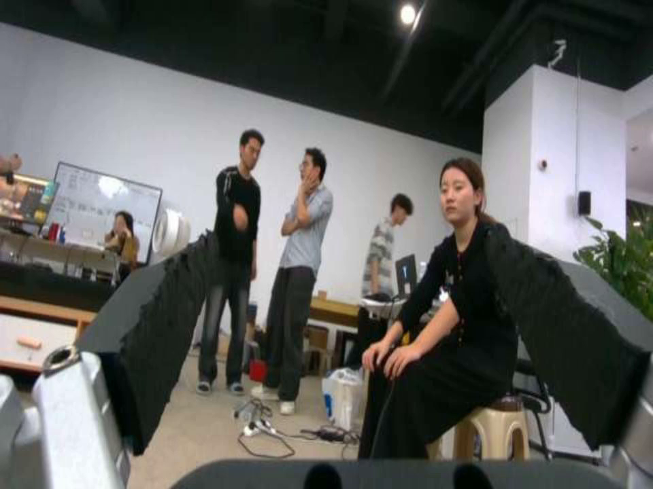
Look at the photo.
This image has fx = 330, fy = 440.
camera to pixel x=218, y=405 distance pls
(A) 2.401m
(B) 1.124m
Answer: A
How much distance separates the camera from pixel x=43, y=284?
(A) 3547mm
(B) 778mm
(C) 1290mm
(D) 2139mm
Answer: D
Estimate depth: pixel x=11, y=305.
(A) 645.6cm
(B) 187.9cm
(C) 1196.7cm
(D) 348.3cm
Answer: B
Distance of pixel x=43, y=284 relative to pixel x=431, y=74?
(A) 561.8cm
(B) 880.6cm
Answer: A
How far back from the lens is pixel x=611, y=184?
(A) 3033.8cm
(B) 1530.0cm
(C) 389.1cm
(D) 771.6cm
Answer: C
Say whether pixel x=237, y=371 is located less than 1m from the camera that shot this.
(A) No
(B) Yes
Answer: A
